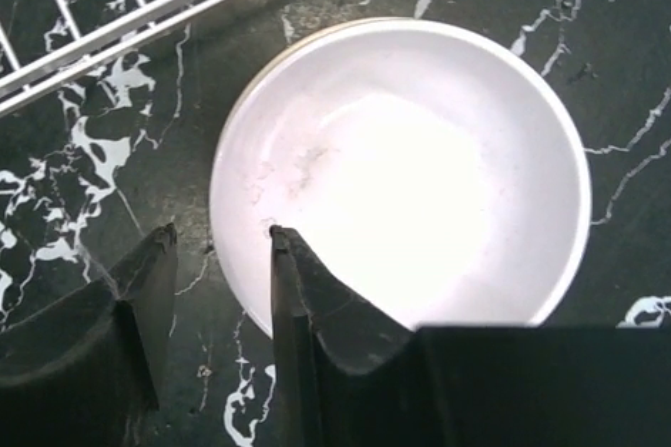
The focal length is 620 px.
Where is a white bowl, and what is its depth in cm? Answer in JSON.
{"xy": [399, 147], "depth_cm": 19.0}
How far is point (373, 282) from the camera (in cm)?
19.4
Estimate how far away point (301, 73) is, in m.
0.184
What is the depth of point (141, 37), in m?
0.252
